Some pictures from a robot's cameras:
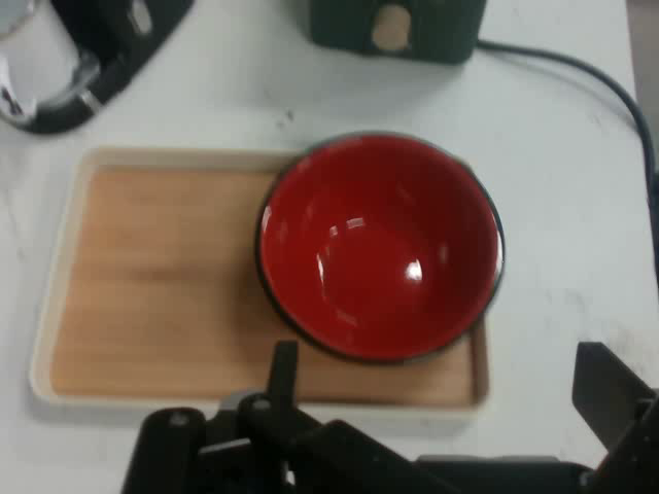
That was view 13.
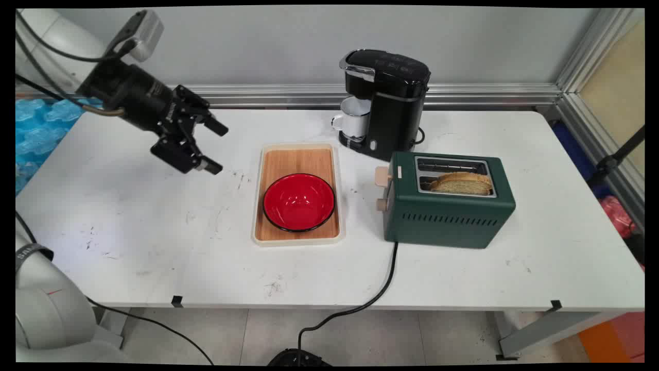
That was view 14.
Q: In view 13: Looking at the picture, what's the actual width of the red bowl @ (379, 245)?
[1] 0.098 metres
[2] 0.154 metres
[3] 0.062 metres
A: 2
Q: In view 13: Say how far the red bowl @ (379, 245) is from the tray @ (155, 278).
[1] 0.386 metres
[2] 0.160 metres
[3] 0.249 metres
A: 2
